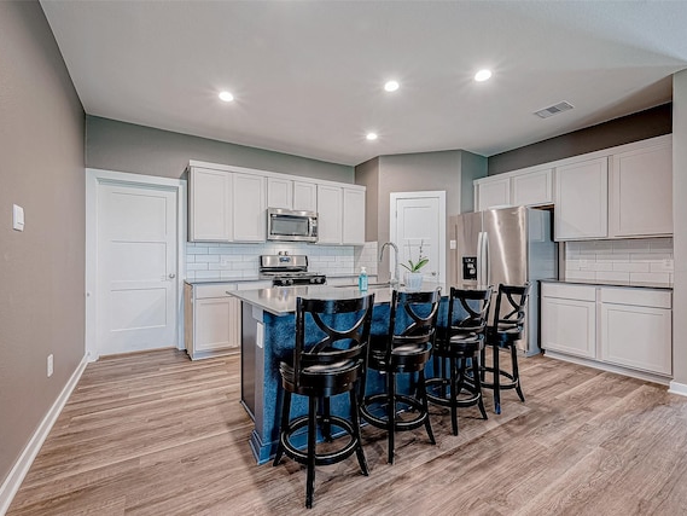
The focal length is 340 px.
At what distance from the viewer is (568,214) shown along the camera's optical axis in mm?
4181

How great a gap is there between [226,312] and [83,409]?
1673 mm

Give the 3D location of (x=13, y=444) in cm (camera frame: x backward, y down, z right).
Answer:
(-172, 96, -170)

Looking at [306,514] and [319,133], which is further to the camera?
[319,133]

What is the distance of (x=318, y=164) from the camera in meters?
5.56

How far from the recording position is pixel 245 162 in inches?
191

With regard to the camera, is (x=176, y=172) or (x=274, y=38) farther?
(x=176, y=172)

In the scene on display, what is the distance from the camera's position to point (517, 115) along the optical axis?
3908mm

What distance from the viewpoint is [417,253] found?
520cm

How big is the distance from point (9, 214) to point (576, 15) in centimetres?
356

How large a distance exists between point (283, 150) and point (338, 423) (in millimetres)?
4054

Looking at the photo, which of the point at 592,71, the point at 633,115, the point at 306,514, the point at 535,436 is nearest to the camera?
the point at 306,514

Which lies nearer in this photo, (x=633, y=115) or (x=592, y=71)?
(x=592, y=71)

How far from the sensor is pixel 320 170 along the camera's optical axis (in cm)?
559

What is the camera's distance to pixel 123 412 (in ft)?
8.52

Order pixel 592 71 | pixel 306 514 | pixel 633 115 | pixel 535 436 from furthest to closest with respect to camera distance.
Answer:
pixel 633 115 → pixel 592 71 → pixel 535 436 → pixel 306 514

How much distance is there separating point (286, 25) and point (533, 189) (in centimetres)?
365

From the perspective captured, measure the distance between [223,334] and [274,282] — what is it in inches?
35.8

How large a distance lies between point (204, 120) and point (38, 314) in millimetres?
2752

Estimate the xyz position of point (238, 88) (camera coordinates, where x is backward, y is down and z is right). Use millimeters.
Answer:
(-3254, -1625, -1012)

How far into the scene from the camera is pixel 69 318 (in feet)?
9.58

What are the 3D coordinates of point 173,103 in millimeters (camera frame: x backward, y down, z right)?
(-3535, -1623, -1789)

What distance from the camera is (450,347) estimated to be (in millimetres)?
2414
